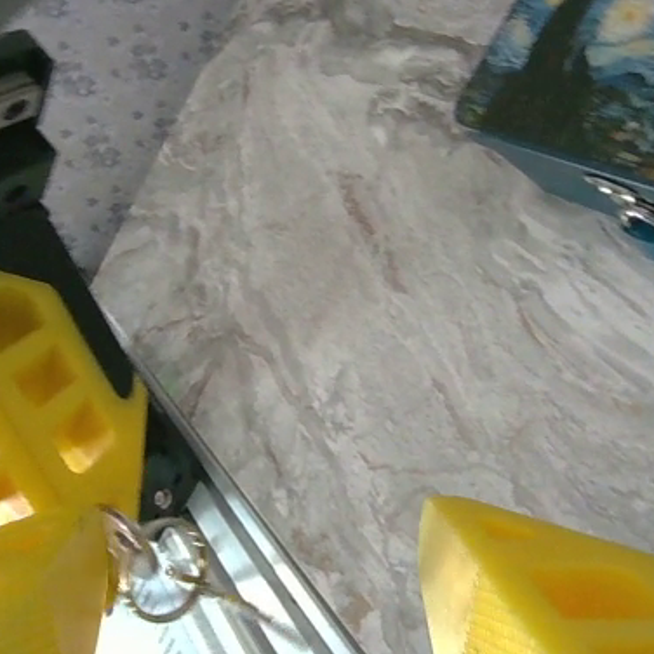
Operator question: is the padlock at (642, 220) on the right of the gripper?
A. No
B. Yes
B. Yes
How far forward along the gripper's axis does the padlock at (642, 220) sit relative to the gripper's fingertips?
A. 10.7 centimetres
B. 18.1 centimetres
B. 18.1 centimetres
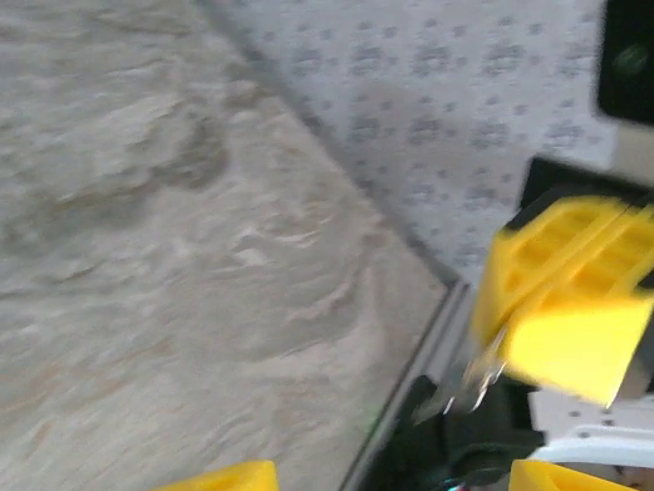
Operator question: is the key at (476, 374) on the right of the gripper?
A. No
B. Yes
B. Yes
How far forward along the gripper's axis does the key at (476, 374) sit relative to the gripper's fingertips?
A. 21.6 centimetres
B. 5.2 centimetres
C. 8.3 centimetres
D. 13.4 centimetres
B. 5.2 centimetres
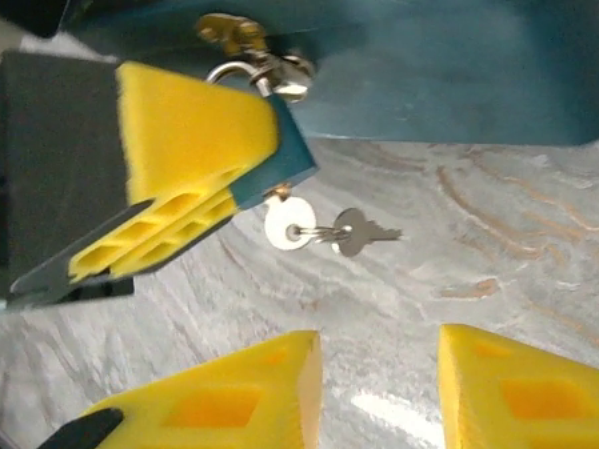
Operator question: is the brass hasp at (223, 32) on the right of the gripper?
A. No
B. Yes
A. No
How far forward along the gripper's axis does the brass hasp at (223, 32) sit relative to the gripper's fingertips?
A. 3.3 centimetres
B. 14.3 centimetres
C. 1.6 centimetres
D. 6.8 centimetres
D. 6.8 centimetres
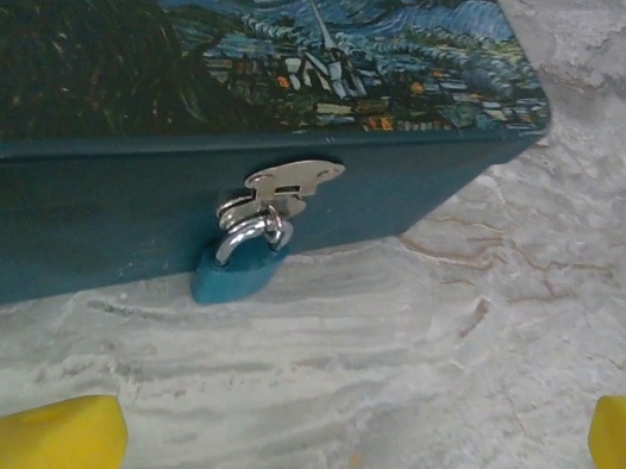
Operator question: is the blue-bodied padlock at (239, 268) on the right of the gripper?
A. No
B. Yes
A. No
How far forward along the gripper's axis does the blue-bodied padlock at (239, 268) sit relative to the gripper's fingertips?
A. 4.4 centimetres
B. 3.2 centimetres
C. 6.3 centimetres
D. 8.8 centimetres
A. 4.4 centimetres
